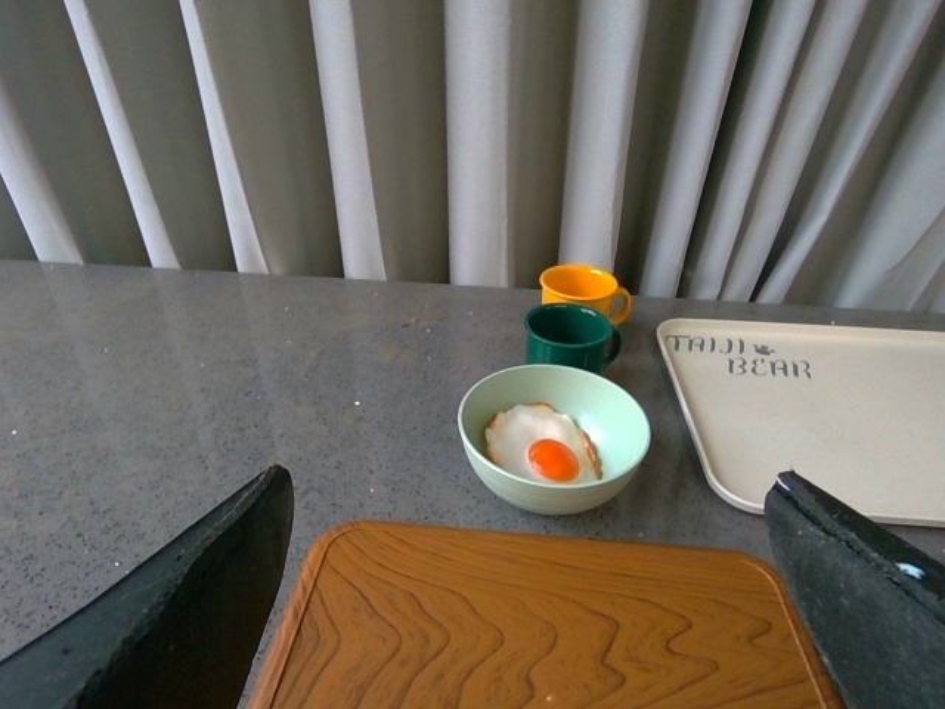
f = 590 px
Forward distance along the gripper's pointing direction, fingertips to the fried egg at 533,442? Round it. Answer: 0.27 m forward.
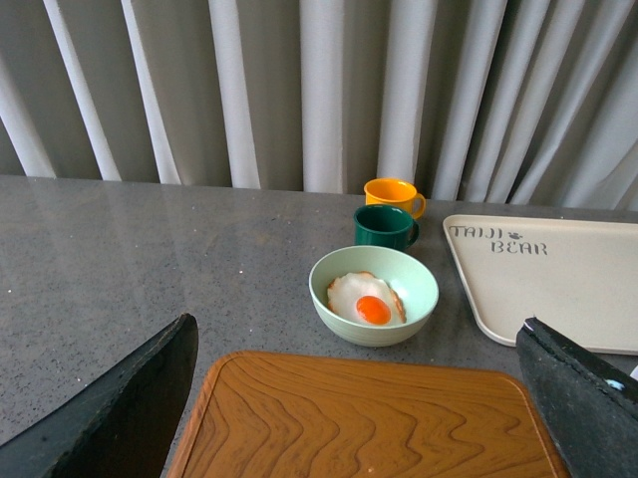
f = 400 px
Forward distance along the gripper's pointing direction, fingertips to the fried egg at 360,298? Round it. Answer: 0.27 m forward.
